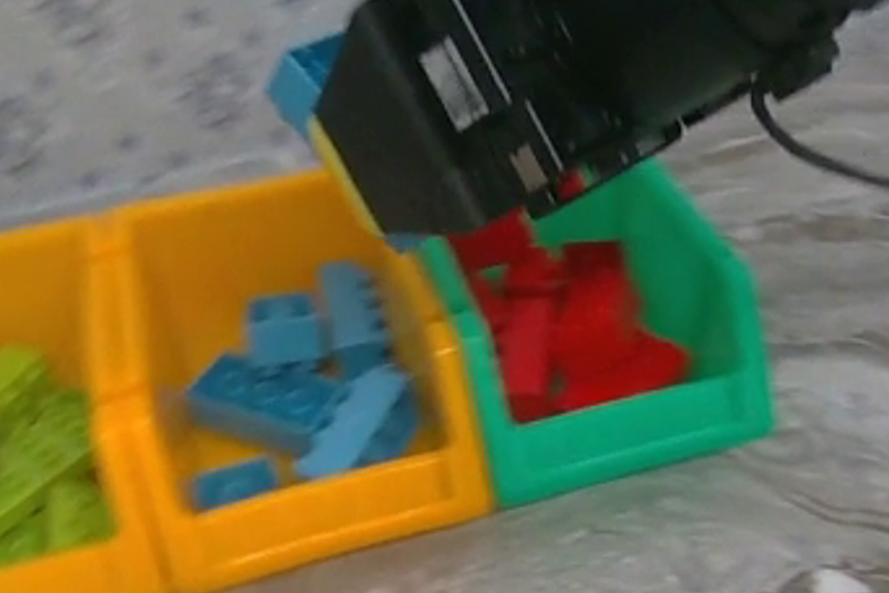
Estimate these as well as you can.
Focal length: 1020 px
### I need the width of the orange bin near (198, 256). Say it as you would aloud.
one hundred eighteen millimetres

### what depth is the orange bin near (198, 256) at
Say it as you would aloud.
four hundred sixty-two millimetres

### Give the depth of the small lime-green plastic brick near (79, 511) relative to the camera. Say it as you would aloud.
three hundred ninety-six millimetres

